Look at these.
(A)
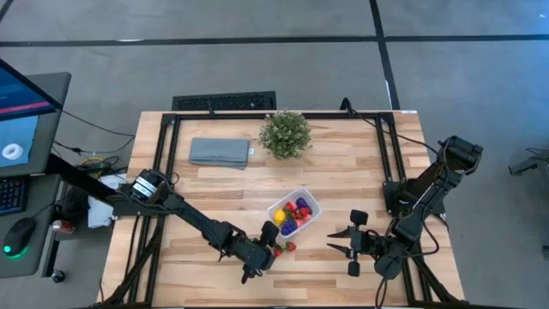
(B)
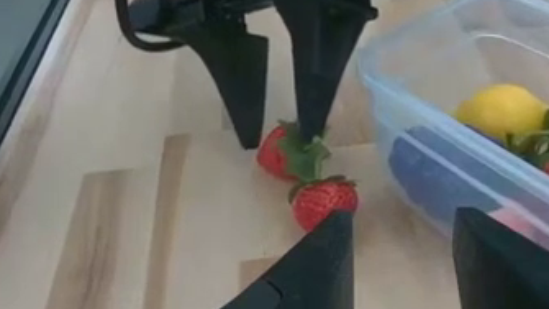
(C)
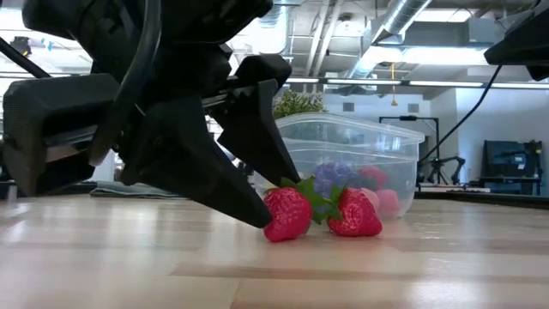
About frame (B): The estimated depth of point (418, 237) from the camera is 268 mm.
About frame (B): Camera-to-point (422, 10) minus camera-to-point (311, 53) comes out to 166 mm.
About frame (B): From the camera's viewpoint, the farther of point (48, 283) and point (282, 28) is point (282, 28).
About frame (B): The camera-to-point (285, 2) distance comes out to 271 mm.
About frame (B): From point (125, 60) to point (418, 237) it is 258 mm.
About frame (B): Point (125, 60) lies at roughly 411 mm from the camera.
